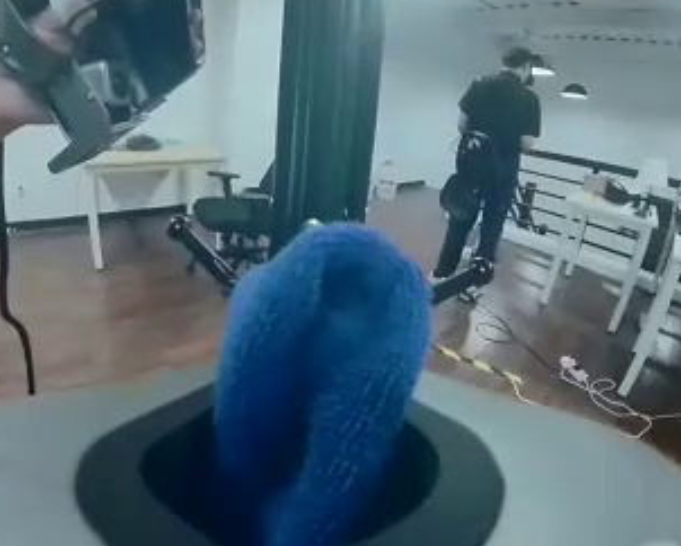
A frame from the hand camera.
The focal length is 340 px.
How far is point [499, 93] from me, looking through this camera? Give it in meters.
The range from the camera to point [499, 93] is 1.77 m.
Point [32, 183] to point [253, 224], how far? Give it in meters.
Point [253, 224] lies at a distance from point [32, 183] of about 2.10 m.
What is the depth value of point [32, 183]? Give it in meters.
Point [32, 183] sits 2.16 m from the camera.
